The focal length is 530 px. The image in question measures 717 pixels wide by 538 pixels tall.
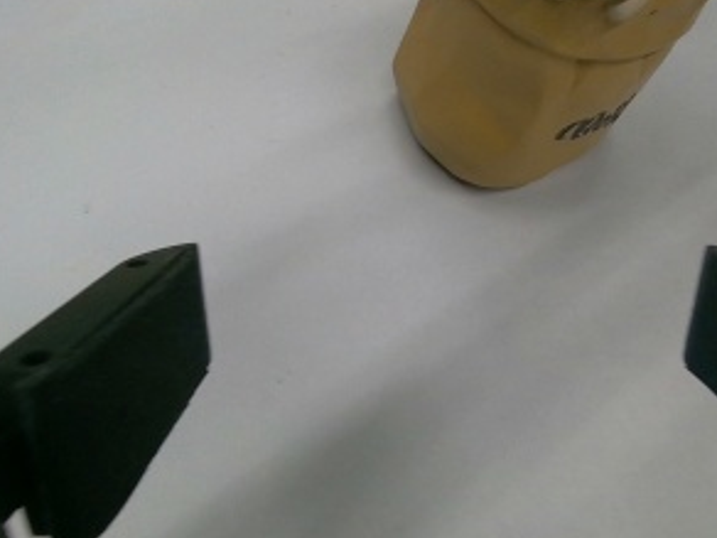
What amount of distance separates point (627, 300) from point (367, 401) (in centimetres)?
9.2

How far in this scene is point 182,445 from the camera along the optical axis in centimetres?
14.2

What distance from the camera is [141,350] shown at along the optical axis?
0.077m

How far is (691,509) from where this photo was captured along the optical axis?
0.143 meters

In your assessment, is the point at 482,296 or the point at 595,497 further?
the point at 482,296

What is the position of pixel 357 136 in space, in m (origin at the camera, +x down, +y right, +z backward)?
(-0.046, 0.000, -0.187)

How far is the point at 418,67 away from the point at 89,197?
4.27 inches

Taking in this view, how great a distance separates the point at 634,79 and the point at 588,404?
0.096 m

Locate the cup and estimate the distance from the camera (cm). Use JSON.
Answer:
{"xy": [519, 79], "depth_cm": 13.8}

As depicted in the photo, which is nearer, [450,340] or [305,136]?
[450,340]

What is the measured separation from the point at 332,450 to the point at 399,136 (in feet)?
0.354

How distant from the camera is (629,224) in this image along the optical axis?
181 mm

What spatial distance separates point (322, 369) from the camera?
0.153m

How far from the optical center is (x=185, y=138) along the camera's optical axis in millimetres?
182

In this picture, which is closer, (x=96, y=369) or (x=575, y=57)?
(x=96, y=369)

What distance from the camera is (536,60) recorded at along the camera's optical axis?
0.132m

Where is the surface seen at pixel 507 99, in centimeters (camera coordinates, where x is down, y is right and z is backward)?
(-4.7, 4.2, -14.5)

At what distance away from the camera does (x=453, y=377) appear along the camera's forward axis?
154mm
